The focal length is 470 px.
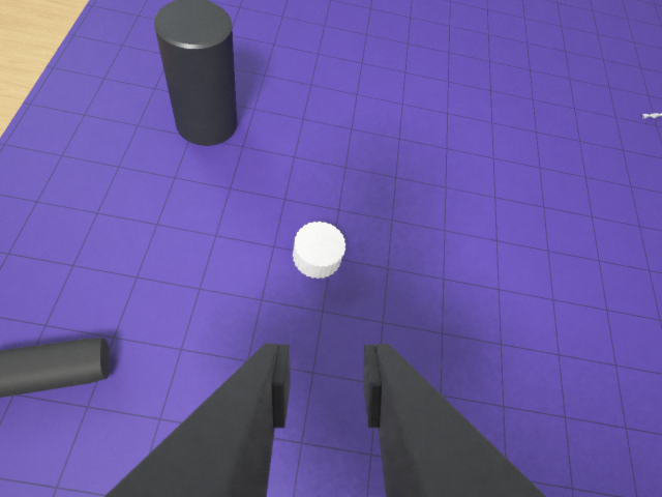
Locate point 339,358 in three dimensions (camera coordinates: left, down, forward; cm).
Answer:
(-0.4, 4.5, 19.0)

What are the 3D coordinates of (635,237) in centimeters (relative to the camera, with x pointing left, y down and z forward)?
(-15.7, -0.6, 24.2)

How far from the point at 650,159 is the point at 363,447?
23.3cm

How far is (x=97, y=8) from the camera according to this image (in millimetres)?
267

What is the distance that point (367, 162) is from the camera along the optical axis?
241 mm

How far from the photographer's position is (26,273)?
0.189 m

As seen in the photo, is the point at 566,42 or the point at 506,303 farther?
the point at 566,42

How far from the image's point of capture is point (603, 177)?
25.9 centimetres

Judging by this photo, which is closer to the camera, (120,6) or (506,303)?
(506,303)

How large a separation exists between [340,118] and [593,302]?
0.155 meters

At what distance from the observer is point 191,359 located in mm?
182

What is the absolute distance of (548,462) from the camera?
0.182m

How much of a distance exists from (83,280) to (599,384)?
0.220m

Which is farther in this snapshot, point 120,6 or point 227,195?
point 120,6

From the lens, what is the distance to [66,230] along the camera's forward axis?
0.658ft

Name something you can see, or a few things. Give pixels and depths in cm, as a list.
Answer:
- plug (53, 366): 16.2 cm
- cap (319, 250): 19.9 cm
- cylinder (199, 68): 19.0 cm

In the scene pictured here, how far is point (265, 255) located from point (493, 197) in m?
0.121

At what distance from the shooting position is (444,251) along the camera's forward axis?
0.222 m
